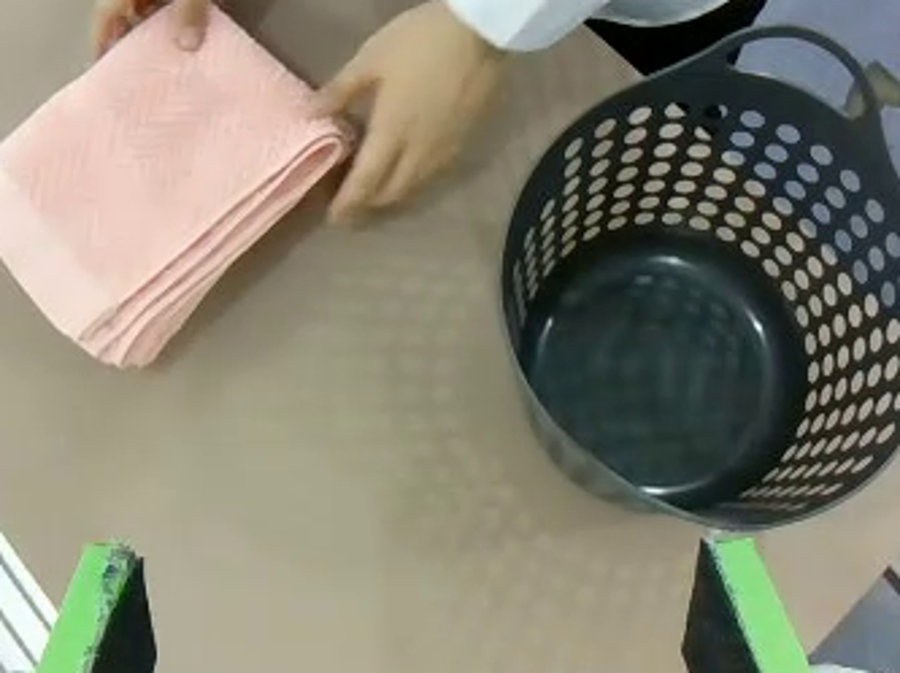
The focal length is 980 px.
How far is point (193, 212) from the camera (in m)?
0.660
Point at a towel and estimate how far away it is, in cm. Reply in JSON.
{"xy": [144, 177], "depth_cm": 67.2}
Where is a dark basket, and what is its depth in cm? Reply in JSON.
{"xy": [720, 290], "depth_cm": 67.5}
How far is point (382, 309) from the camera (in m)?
0.695
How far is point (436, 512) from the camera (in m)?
0.651
